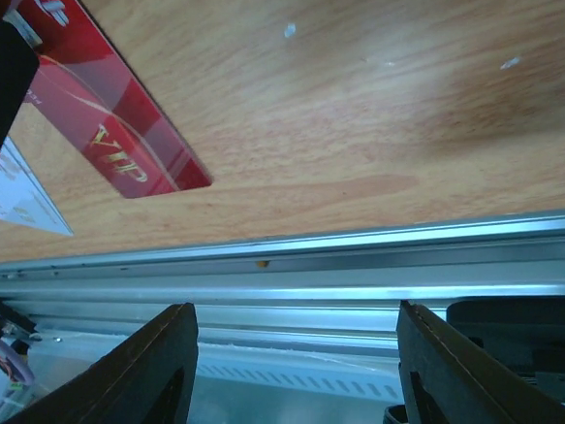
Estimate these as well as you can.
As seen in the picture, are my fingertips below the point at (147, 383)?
no
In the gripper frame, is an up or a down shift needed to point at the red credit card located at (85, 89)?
up
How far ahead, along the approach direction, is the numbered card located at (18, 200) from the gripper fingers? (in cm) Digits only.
10.9
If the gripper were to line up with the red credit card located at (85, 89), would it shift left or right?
left
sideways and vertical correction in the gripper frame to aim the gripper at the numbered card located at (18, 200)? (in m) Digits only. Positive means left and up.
0.152, -0.023
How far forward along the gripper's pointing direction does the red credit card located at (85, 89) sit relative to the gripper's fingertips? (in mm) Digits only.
62
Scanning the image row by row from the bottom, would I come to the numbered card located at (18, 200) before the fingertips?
no
